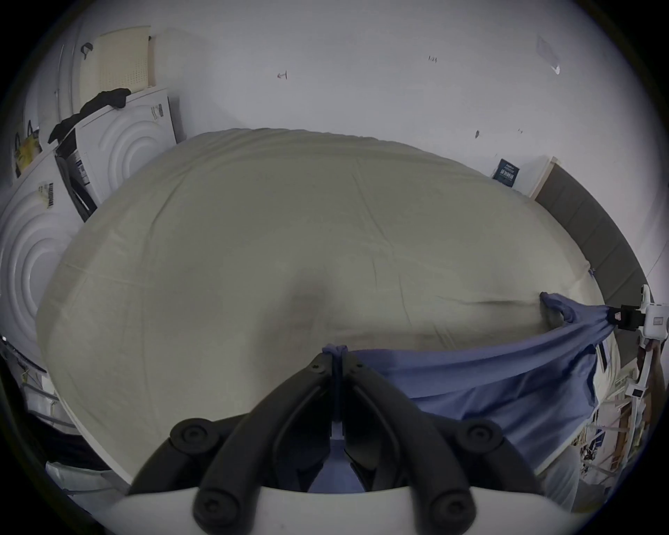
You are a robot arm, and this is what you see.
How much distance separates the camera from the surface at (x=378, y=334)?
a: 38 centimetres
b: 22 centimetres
b: 22 centimetres
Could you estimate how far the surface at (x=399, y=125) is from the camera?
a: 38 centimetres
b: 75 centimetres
b: 75 centimetres
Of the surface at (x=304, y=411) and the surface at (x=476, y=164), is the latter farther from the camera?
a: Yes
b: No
a: Yes
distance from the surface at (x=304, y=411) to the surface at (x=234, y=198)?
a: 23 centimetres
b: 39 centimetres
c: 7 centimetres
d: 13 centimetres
b: 39 centimetres
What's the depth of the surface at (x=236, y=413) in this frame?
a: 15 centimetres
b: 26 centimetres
a: 15 centimetres
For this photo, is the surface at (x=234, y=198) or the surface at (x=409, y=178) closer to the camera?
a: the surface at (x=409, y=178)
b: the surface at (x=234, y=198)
b: the surface at (x=234, y=198)
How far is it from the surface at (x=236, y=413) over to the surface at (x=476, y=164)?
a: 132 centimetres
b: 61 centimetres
a: 132 centimetres
